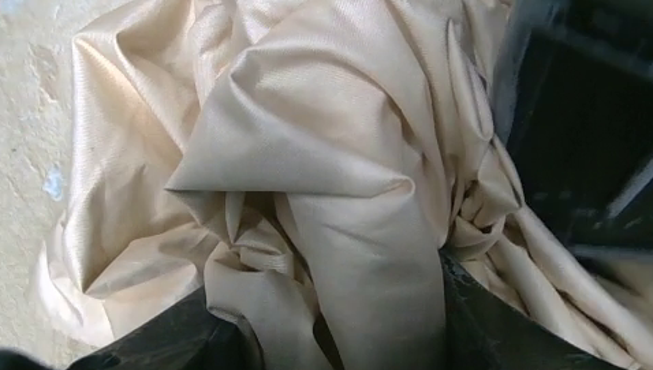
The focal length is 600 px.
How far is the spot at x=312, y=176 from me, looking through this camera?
Somewhere near 89 mm.
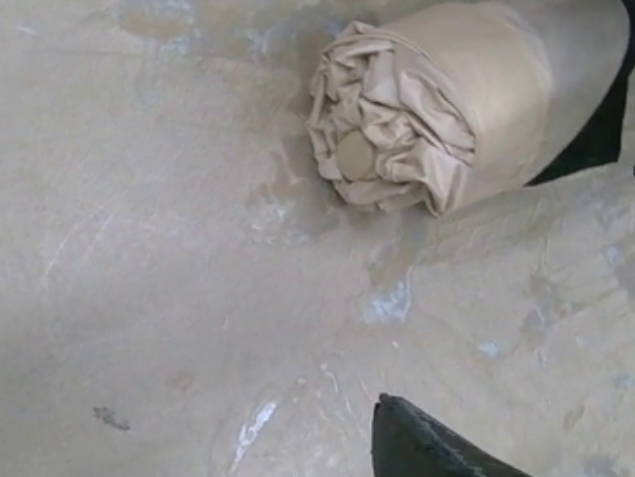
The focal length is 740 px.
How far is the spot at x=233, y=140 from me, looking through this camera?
Somewhere near 263 mm.
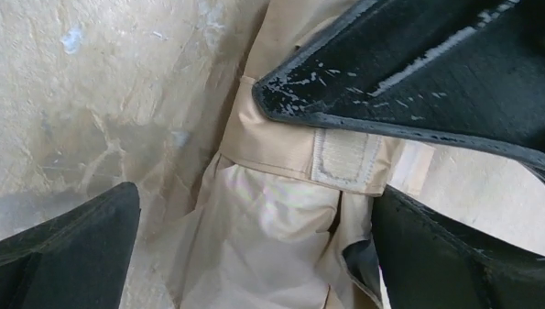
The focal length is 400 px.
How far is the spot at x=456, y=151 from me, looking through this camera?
Somewhere near 252 mm.
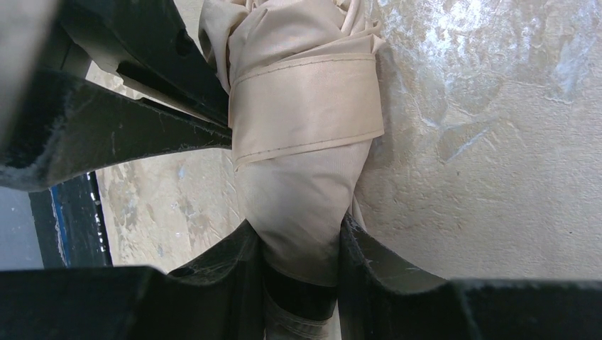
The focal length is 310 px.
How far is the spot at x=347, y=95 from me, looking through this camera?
Somewhere near 104 mm.
